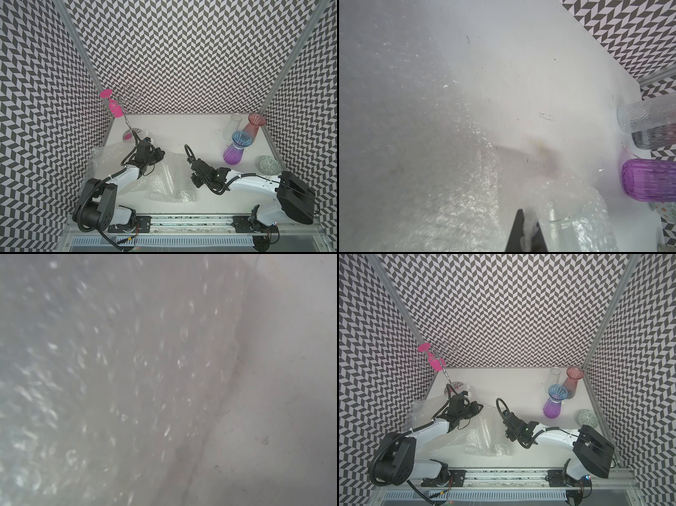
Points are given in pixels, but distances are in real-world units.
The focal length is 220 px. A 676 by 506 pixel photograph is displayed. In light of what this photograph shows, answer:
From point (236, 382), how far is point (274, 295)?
0.227 feet

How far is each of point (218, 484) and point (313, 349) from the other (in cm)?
11.3

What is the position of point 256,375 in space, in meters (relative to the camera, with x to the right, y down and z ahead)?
(0.062, -0.002, 0.154)

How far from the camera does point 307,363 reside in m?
0.16

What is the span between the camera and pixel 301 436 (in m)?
0.14

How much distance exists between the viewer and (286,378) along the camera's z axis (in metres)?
0.15

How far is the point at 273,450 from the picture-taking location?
0.14m

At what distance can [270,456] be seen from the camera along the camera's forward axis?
141 millimetres

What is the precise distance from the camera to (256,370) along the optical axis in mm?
155

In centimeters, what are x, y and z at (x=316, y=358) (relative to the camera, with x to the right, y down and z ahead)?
(10.6, -1.4, 15.9)

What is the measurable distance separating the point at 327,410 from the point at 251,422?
55 mm

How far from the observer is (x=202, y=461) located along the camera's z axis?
139 mm

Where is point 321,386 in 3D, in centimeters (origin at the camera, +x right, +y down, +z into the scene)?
(10.8, 0.5, 15.4)

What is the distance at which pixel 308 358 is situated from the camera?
159 mm

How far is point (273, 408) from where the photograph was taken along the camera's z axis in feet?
0.49

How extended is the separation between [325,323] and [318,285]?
1.11 inches

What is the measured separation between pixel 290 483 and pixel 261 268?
0.15 metres
